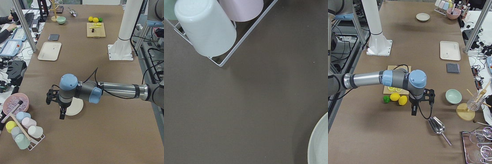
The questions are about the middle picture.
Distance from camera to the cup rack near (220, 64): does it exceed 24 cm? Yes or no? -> Yes
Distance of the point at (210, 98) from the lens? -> About 0.417 m
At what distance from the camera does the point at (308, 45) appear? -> About 0.406 m
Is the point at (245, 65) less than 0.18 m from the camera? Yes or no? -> No
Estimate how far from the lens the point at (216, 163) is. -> About 0.394 m
